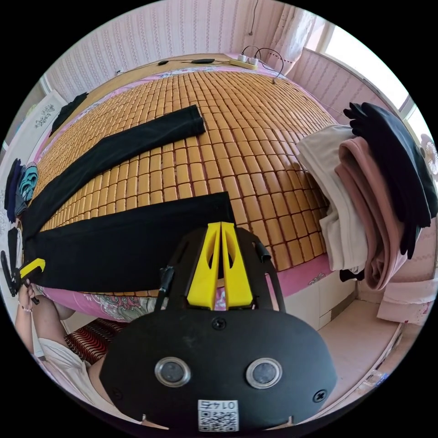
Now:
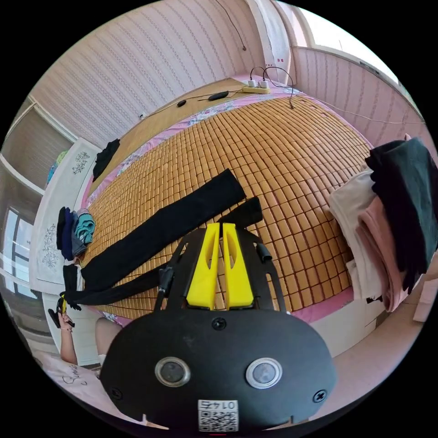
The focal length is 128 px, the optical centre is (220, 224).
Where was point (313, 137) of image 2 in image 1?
[287, 105]
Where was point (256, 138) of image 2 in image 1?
[226, 90]
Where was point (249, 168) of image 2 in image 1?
[208, 108]
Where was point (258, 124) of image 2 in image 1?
[233, 83]
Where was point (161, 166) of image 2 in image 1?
[116, 108]
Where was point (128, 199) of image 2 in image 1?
[73, 143]
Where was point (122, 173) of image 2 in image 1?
[77, 120]
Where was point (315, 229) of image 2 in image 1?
[278, 174]
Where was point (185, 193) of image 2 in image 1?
[129, 127]
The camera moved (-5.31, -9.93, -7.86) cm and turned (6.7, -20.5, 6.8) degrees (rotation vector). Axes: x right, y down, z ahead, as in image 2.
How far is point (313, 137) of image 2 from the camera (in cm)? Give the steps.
Match in image 1: (287, 105)
Lens distortion: too large to triangulate
Depth ≈ 32.6 cm
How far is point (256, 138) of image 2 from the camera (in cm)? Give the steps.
Match in image 1: (226, 90)
Lens distortion: too large to triangulate
Depth ≈ 40.0 cm
